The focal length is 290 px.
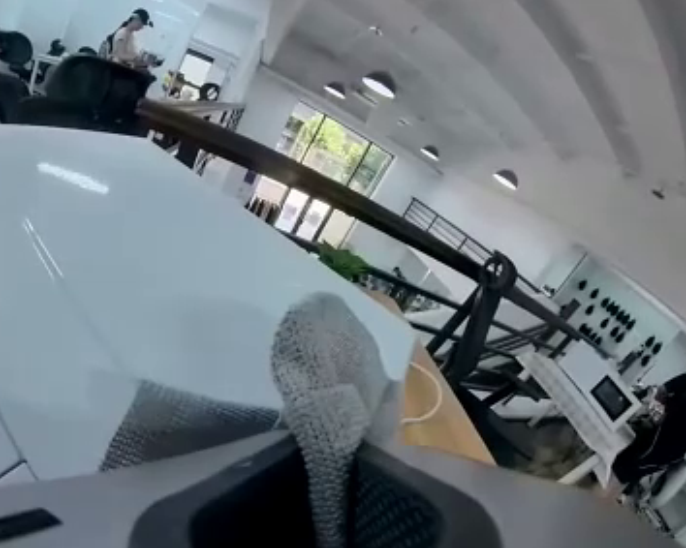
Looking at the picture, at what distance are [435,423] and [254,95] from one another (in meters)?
7.012

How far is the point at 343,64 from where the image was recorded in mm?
5592

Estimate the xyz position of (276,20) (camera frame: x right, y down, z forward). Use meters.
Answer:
(-0.775, -3.140, 2.942)

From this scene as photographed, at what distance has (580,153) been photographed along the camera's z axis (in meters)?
4.489

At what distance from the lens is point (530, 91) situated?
3888 millimetres

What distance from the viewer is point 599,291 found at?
15.293 ft

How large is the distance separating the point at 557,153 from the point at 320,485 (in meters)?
6.855

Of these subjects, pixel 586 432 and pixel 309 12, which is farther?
pixel 309 12

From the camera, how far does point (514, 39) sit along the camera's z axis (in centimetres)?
301.1

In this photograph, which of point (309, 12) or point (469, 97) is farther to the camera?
point (469, 97)

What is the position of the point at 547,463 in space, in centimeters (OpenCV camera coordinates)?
(199.7, 179.6, 221.8)

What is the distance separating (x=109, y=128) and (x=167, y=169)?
0.722 meters

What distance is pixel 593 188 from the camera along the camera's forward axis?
4.338 meters

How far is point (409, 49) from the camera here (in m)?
4.351

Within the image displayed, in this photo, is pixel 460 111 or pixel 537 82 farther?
pixel 460 111

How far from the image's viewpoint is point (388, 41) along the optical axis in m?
4.350

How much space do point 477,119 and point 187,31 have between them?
5627mm
